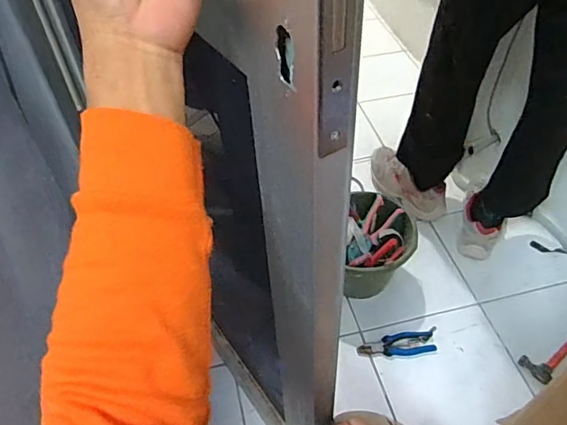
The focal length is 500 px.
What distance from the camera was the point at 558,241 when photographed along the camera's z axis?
4.182 ft

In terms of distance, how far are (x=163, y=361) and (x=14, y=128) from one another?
53.7cm

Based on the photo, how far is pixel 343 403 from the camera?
1.05 metres

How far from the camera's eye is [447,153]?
1213mm

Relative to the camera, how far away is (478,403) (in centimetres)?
99.2

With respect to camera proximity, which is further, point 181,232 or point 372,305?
point 372,305

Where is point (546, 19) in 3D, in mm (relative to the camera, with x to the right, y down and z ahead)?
(480, -350, 922)

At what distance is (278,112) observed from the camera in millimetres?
346

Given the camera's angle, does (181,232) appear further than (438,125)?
No

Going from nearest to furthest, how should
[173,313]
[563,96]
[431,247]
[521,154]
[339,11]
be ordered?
[339,11] < [173,313] < [563,96] < [521,154] < [431,247]

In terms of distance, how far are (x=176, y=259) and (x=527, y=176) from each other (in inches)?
40.99

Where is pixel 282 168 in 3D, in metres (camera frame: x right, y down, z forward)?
(-0.001, -0.033, 0.384)

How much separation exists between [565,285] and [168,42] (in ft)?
3.85

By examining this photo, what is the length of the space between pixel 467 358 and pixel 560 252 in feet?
1.39

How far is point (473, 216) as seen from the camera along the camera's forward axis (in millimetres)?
1234

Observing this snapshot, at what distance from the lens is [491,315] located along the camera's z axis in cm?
113.7

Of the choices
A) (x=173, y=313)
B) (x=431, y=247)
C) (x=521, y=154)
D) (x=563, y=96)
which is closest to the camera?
(x=173, y=313)

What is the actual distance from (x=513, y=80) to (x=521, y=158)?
0.35 m

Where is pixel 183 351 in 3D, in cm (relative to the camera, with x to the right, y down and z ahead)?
(-6.3, 8.7, 30.8)

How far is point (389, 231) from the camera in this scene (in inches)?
46.04

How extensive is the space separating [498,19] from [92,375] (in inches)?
36.97

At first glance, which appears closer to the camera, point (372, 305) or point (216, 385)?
point (216, 385)

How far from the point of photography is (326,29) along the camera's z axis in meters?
0.28
